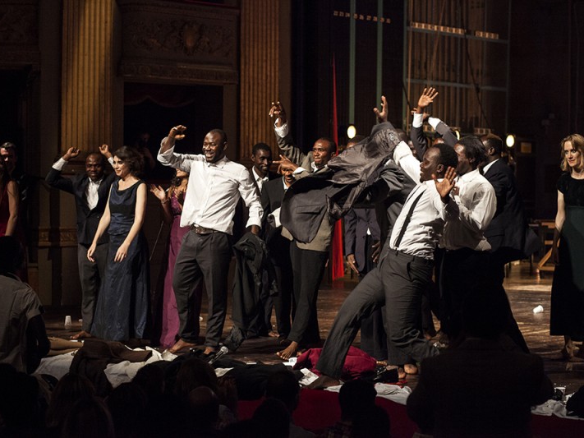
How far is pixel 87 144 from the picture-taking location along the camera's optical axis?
11.5 metres

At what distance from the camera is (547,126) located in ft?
60.3

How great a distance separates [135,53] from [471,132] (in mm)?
7320

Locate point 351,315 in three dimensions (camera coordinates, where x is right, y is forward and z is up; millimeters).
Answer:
(359, 6531, -584)

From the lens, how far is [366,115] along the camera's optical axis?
1482 centimetres

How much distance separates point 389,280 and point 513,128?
492 inches

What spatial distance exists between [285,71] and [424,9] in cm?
427

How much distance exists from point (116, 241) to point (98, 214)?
707 mm

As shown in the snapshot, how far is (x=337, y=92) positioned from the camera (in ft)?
46.8

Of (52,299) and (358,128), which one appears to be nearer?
(52,299)

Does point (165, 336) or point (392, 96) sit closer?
point (165, 336)

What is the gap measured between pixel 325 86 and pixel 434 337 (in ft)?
18.7

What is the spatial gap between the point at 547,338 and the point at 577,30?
34.9ft

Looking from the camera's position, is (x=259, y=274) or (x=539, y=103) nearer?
(x=259, y=274)

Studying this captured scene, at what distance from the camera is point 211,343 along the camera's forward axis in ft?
26.3

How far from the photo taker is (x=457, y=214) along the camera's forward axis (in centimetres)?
637

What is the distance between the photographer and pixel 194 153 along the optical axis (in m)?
13.3

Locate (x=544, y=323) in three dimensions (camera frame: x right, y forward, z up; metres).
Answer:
(2.36, 10.09, -0.98)

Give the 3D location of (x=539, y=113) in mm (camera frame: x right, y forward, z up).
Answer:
(4232, 18432, 1800)

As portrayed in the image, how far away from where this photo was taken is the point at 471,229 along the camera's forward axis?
22.3ft

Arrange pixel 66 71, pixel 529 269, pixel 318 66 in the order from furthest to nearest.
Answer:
1. pixel 529 269
2. pixel 318 66
3. pixel 66 71

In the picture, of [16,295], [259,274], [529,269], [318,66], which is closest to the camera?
[16,295]

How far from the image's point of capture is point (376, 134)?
7162mm
